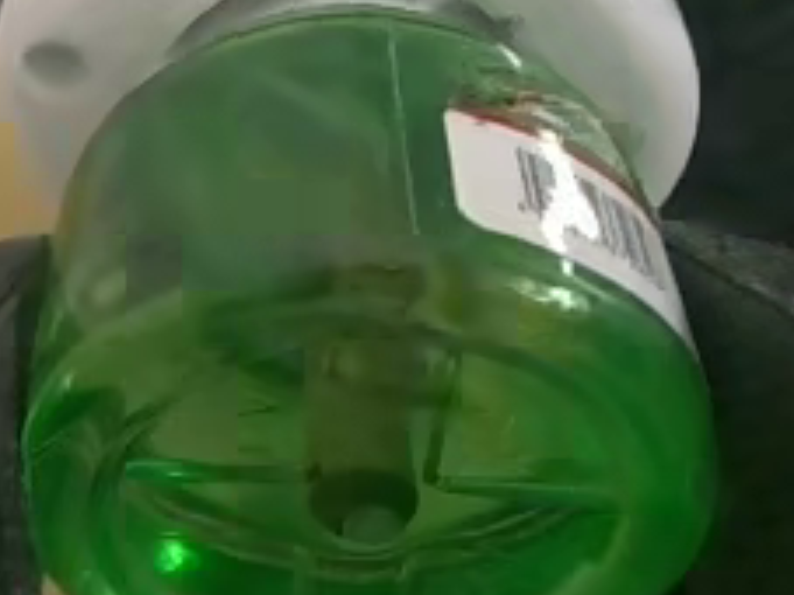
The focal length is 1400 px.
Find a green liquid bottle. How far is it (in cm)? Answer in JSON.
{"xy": [365, 442], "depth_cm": 8.1}
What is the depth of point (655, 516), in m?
0.081
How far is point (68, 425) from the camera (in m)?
0.080
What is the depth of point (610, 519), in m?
0.083
